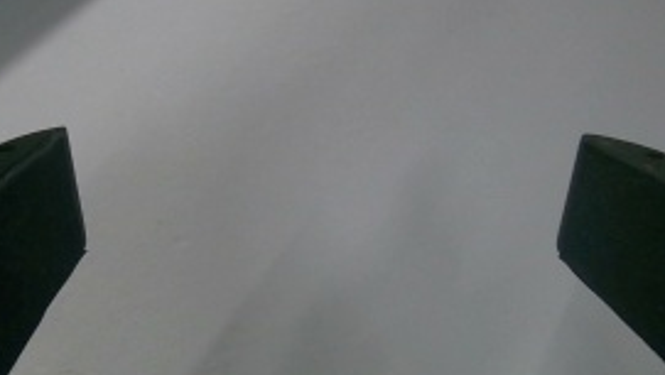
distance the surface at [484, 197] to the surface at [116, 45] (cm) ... 14.2
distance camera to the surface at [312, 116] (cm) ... 17.5
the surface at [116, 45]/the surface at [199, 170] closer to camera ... surface at [199, 170]
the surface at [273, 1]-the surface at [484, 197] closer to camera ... surface at [484, 197]
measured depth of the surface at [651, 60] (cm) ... 18.4
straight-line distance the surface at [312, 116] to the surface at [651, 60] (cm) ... 11.4
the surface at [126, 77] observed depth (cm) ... 18.5
